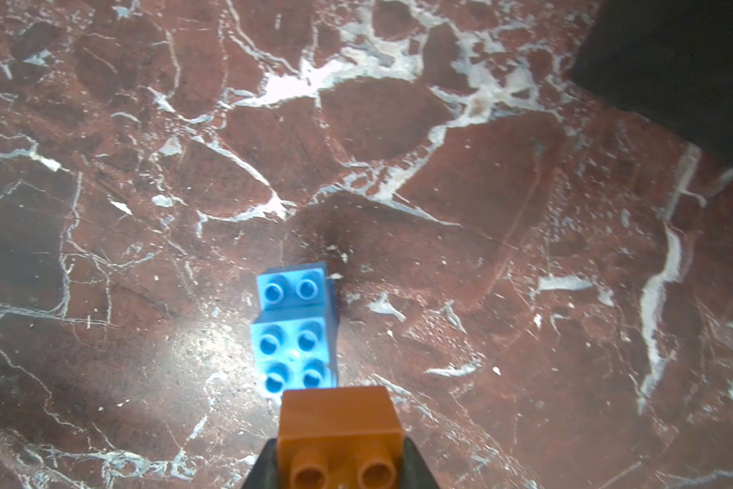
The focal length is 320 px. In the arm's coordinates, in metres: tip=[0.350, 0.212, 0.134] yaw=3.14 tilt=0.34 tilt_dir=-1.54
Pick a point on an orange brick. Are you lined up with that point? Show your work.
Orange brick: at (339, 433)
Where the gripper would land: (339, 454)
Gap right in the image ≈ 0.000 m
Gap up in the image ≈ 0.016 m
Image right, in the arm's axes = (cos(yaw), sin(yaw)) = (cos(3.14), sin(3.14)) = (-1.000, 0.002)
Image up, in the arm's axes = (-sin(yaw), cos(yaw)) = (-0.002, -1.000)
Move = gap right · image right + gap up · image up = 0.000 · (-1.000, 0.002) + 0.016 · (-0.002, -1.000) = (0.000, -0.016) m
Target = tip + move = (0.350, 0.212) + (0.000, -0.016) = (0.350, 0.196) m
Length of the move = √(0.000² + (-0.016)²) = 0.016 m
Lined up (within 0.02 m)? 0.016 < 0.02, so yes
